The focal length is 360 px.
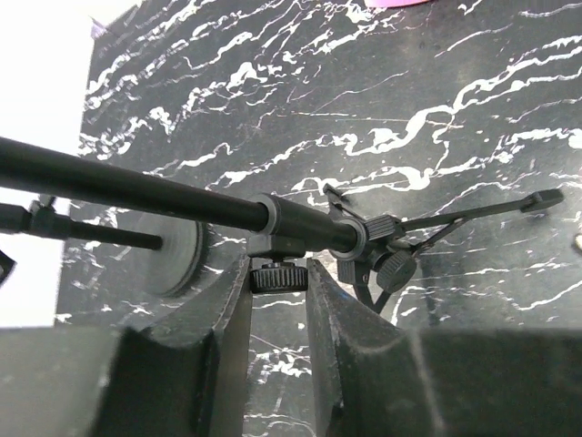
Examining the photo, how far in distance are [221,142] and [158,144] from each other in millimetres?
116

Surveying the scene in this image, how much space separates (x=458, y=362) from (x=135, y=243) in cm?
37.2

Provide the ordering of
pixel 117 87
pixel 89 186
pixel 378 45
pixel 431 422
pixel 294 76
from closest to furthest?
pixel 431 422 → pixel 89 186 → pixel 378 45 → pixel 294 76 → pixel 117 87

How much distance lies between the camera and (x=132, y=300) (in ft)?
1.388

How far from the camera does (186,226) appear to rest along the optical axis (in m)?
0.376

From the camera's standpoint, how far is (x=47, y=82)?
0.585 metres

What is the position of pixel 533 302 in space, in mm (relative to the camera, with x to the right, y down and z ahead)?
(153, 50, 216)

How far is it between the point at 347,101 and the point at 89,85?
20.51 inches

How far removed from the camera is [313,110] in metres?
0.343

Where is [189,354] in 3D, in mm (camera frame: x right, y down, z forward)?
(-12, 17, 45)

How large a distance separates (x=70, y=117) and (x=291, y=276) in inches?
25.02

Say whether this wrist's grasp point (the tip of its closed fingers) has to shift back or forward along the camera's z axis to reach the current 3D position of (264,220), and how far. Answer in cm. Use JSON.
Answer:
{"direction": "back", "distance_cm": 2.5}

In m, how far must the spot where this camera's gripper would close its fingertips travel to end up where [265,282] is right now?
0.025

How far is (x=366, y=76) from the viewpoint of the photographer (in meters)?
0.319

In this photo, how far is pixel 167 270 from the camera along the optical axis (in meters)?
0.376

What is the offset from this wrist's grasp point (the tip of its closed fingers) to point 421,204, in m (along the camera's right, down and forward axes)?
(0.105, -0.031, 0.117)

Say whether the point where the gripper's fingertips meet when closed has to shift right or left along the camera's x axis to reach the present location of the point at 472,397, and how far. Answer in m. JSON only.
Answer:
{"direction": "right", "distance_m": 0.018}

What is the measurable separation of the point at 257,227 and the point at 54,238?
0.838 ft

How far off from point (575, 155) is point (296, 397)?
0.260 meters

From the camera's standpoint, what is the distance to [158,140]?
0.471 meters

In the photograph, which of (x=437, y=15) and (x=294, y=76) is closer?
(x=437, y=15)

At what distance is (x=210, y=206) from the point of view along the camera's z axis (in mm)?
106

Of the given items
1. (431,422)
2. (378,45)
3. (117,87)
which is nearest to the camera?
(431,422)

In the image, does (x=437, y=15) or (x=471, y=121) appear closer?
(x=471, y=121)

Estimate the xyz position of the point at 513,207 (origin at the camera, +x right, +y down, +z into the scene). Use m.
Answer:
(0.144, -0.009, 0.221)

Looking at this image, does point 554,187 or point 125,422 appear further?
point 554,187

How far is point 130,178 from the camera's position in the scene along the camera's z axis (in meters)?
0.087
